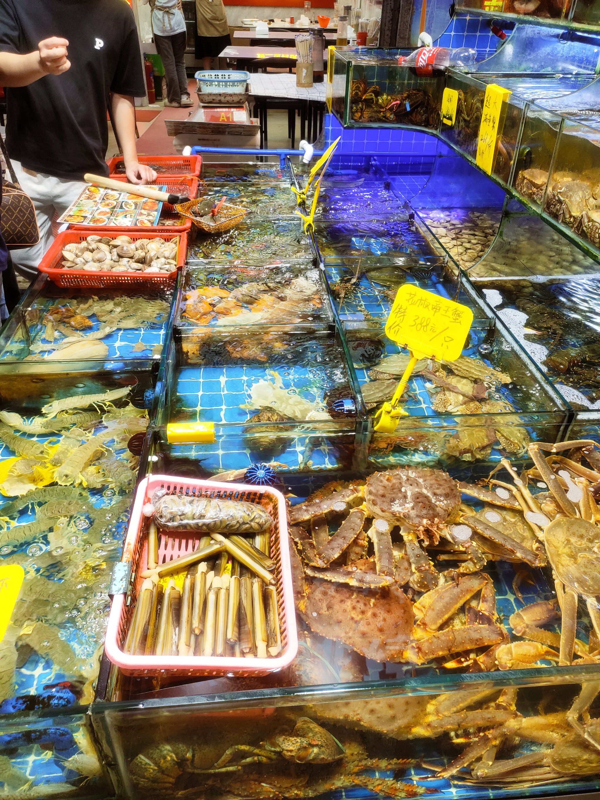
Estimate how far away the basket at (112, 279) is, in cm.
161.1
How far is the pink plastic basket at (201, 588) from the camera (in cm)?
79.2
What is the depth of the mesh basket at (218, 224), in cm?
182.4
